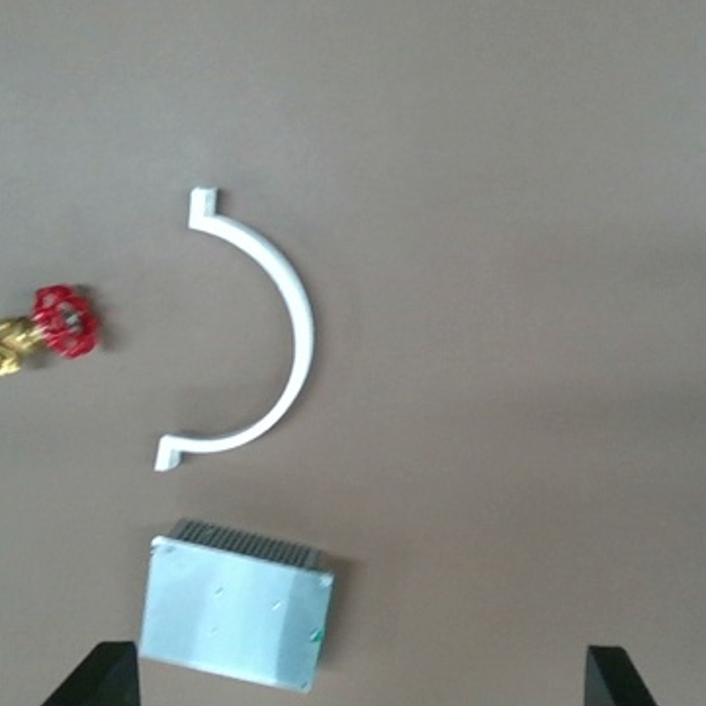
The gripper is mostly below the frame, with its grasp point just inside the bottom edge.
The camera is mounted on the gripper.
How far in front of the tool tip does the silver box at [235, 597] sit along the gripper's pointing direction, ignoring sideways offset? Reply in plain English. Only counting the approach direction, the silver box is forward of the fingertip plane by 37.0 cm.
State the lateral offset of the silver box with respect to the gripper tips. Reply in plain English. To line the gripper up with the silver box, it needs to move 11.5 cm to the left.
